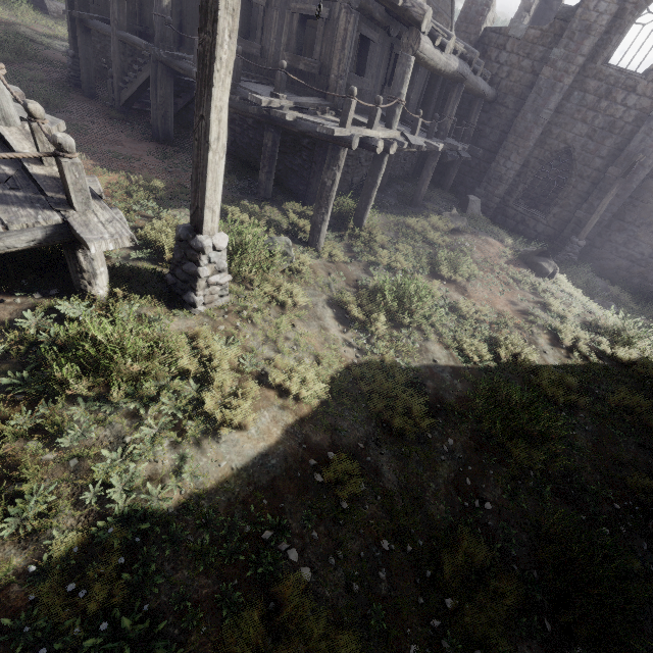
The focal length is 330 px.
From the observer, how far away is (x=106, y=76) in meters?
15.2

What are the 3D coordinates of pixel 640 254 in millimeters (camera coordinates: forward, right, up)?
(15312, 14714, 3374)

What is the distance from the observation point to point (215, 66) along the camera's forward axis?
354cm

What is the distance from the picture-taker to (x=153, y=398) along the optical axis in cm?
383

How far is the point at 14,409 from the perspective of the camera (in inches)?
128

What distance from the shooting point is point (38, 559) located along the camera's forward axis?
2508 millimetres

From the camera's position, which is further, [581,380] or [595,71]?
[595,71]

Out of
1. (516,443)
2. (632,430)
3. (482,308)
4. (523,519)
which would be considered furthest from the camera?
(482,308)

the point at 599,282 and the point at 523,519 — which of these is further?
the point at 599,282

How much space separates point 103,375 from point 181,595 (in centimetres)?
243

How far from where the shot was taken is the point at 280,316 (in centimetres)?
601

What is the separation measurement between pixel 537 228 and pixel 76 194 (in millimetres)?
19534

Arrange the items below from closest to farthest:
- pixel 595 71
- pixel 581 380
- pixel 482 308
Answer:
pixel 581 380
pixel 482 308
pixel 595 71

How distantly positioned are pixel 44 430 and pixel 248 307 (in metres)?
3.10

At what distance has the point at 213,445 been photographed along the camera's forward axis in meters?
3.69

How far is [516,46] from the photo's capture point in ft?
49.0

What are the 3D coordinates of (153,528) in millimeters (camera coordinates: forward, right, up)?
(2877, -1524, -1776)

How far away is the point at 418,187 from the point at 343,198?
13.1 feet

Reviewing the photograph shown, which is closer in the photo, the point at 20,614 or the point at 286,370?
the point at 20,614

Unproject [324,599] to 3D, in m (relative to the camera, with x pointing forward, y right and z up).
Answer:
(3.09, -0.01, -2.58)

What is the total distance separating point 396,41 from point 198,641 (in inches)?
594

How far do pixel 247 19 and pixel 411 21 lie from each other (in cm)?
584

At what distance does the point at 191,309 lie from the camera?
507 centimetres
